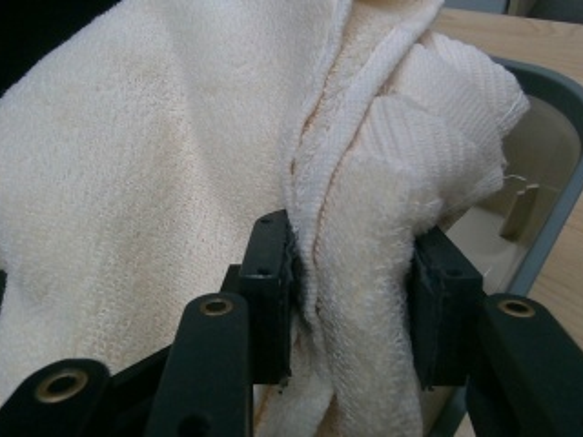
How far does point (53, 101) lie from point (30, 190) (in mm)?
35

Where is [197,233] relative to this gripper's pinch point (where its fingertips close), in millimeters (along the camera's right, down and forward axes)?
(-40, -2, 2)

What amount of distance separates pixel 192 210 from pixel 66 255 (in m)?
0.033

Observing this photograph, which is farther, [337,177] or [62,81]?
[62,81]

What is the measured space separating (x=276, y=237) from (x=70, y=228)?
55mm

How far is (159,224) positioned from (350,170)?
2.25 inches

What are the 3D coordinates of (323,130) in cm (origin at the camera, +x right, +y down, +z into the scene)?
(0.7, -2.0, 8.9)

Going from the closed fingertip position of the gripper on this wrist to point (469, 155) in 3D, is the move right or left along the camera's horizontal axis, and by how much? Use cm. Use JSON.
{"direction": "right", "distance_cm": 2.5}

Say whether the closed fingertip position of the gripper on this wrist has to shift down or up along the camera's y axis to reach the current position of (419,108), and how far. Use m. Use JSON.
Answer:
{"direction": "up", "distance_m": 0.031}

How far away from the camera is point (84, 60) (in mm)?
132

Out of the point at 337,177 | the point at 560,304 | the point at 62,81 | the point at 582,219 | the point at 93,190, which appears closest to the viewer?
the point at 337,177

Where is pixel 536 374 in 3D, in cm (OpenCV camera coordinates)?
(3.5, 2.2, 5.4)

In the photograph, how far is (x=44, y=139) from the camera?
0.396ft

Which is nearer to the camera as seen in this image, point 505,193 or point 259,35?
point 259,35

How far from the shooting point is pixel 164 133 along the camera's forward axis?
0.116 meters

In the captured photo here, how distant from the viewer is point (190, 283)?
0.109 meters

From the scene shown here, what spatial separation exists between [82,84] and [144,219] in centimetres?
5.3

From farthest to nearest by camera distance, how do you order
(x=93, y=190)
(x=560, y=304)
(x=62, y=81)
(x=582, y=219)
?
(x=582, y=219) > (x=560, y=304) > (x=62, y=81) > (x=93, y=190)

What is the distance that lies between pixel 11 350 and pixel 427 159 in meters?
0.112

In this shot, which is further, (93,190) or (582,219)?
(582,219)

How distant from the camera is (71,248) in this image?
0.333ft

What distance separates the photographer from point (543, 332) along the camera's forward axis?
0.204ft

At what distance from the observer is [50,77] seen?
13.6 centimetres

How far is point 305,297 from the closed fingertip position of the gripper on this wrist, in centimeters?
2.8

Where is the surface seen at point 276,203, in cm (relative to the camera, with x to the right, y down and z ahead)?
(-0.4, -0.4, 10.4)

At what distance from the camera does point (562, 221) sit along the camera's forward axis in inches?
4.49

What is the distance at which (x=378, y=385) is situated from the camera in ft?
0.271
